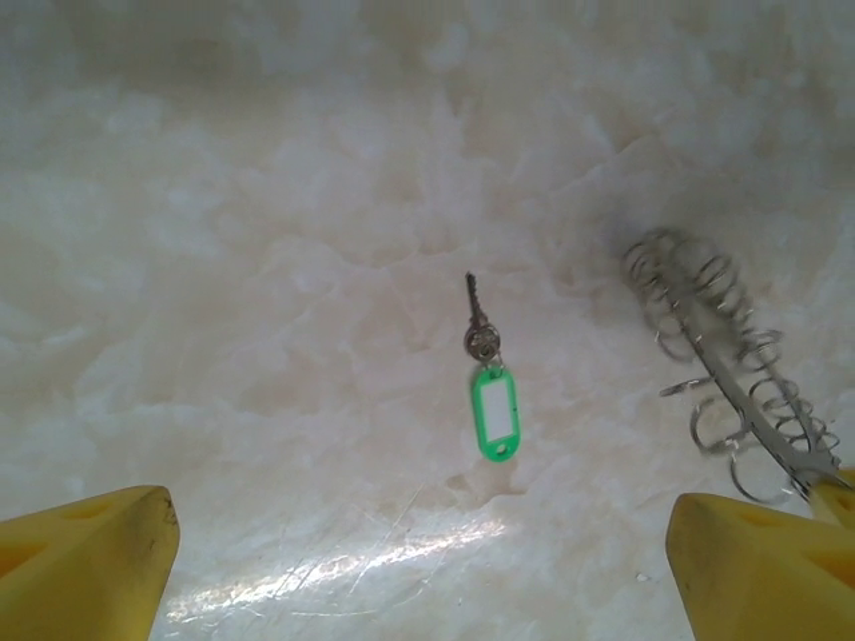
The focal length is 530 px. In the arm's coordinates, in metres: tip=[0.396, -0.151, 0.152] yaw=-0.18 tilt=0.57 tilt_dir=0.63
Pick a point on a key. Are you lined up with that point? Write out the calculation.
Key: pixel (492, 407)
Going straight down, the gripper lands at: (287, 390)
Offset right in the picture ≈ 0.097 m
Offset up in the picture ≈ -0.015 m
Picture right, in the arm's axes = (cos(yaw), sin(yaw)) = (cos(-0.18), sin(-0.18)) = (0.984, -0.179)
Picture up, in the arm's axes = (-sin(yaw), cos(yaw)) = (0.179, 0.984)
Move = offset right × picture right + offset up × picture up = 0.097 × (0.984, -0.179) + (-0.015) × (0.179, 0.984) = (0.093, -0.032) m
Goal = tip + move = (0.396, -0.151) + (0.093, -0.032) = (0.489, -0.183) m
Length of the move = √(0.093² + (-0.032)²) = 0.098 m
Lined up (within 0.02 m)? 0.098 ≥ 0.02, so no
